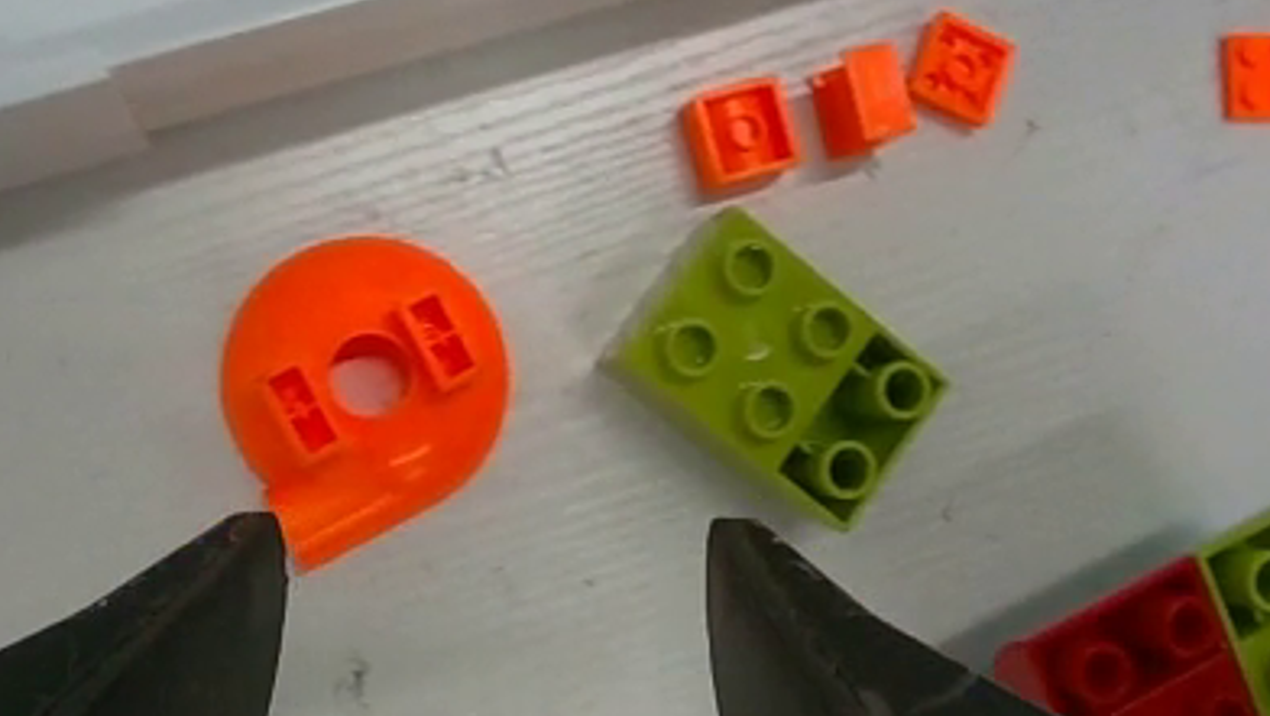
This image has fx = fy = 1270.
Query: Suppose the translucent orange round lego at (x=377, y=306) is pushed on its left side, camera view. Does it slide toward the lime green brick at (x=743, y=348)?
Result: Yes
Query: From the viewpoint of someone standing in front of the camera but facing toward the lens, on which side, right or left, does the translucent orange round lego at (x=377, y=306) sit relative to the lime green brick at (x=743, y=348)?
Result: Right
